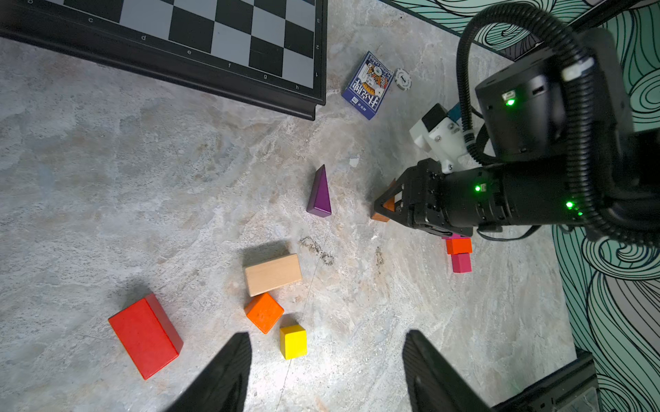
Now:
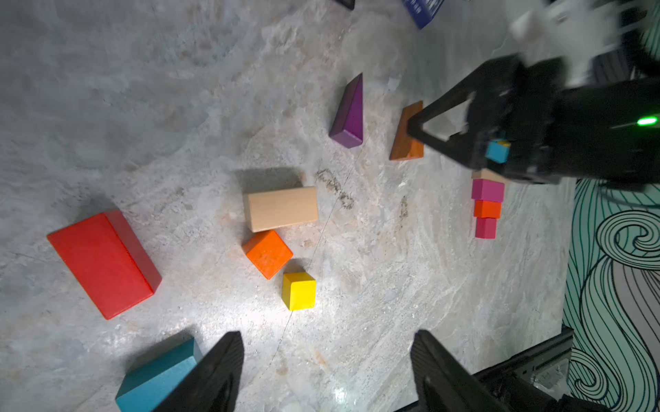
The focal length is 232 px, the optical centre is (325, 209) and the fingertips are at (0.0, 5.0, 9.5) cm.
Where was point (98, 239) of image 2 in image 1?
[140, 317]
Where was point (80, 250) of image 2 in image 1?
[128, 327]
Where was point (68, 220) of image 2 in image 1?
[119, 305]
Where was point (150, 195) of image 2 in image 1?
[174, 279]
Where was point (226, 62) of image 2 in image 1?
[225, 175]
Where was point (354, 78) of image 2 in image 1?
[320, 167]
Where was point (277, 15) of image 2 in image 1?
[260, 136]
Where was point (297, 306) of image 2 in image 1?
[291, 355]
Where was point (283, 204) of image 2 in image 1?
[272, 271]
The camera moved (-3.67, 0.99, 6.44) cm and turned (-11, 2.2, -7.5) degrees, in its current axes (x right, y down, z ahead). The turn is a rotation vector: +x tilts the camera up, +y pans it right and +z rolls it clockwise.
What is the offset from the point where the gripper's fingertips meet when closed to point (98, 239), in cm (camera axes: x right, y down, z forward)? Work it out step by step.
In image 1: (140, 317)
Lens distortion: small
With the camera's turn undone = (140, 317) rotated by (11, -2.2, 7.5) degrees = (127, 245)
Disparity in x = 127 - 98 = 29 px
Pixels from centre = 127 - 325 = -198 px
Depth = (focal length * move right - pixels from centre * move ahead) / disparity = (232 * (-3.67) - (-198) * 6.44) / 29 = (-851.44 - (-1275.12)) / 29 = 423.68 / 29 = 14.6 cm
Right of the camera ~ -14.4 cm
Down from the camera ~ 1.7 cm
From the fingertips = (right, down, depth) - fingertips = (-14.4, 1.7, 14.6) - (0.0, 5.0, 9.5) = (-14.4, -3.3, 5.1) cm
Between the fingers? no
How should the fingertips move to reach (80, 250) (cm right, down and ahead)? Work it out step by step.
In image 1: (128, 327)
Lens distortion: small
With the camera's turn undone = (128, 327) rotated by (11, -2.2, 7.5) degrees = (115, 253)
Disparity in x = 115 - 80 = 35 px
Pixels from centre = 115 - 325 = -210 px
Depth = (focal length * move right - pixels from centre * move ahead) / disparity = (232 * (-3.67) - (-210) * 6.44) / 35 = (-851.44 - (-1352.4)) / 35 = 500.96 / 35 = 14.3 cm
Right of the camera ~ -15.2 cm
Down from the camera ~ 2.3 cm
From the fingertips = (right, down, depth) - fingertips = (-15.2, 2.3, 14.3) - (0.0, 5.0, 9.5) = (-15.2, -2.7, 4.8) cm
Between the fingers? no
